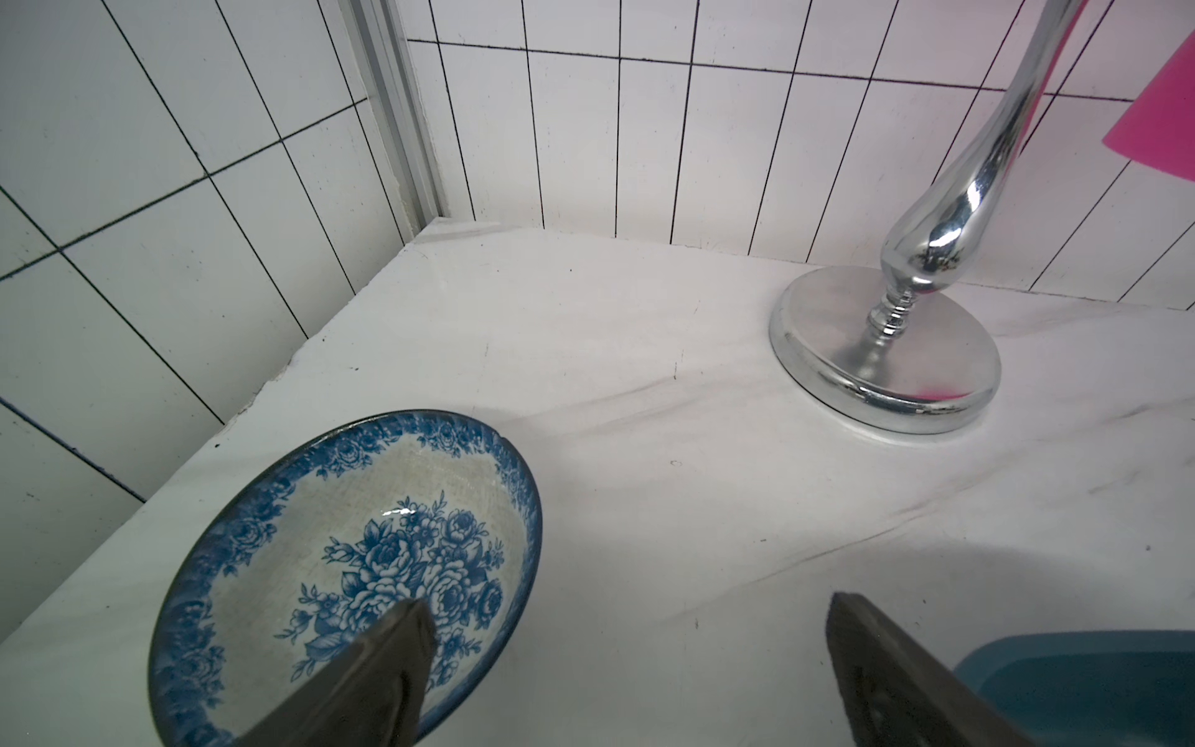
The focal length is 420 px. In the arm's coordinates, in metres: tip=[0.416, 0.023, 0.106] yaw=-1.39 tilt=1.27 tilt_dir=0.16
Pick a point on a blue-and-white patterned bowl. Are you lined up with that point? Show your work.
Blue-and-white patterned bowl: at (396, 509)
Spot straight below the gripper: (602, 702)
Gap right in the image ≈ -0.101 m
Gap up in the image ≈ 0.070 m
Image right, in the arm's axes = (cos(yaw), sin(yaw)) = (cos(-1.39), sin(-1.39)) = (0.180, -0.984)
Image up, in the arm's axes = (-sin(yaw), cos(yaw)) = (0.984, 0.180)
Move = gap right × image right + gap up × image up = -0.101 × (0.180, -0.984) + 0.070 × (0.984, 0.180) = (0.051, 0.112) m
Goal = tip + move = (0.416, 0.023) + (0.051, 0.112) = (0.467, 0.135) m
Distance to move = √(0.051² + 0.112²) = 0.123 m
Lined up (within 0.02 m)? 0.123 ≥ 0.02, so no
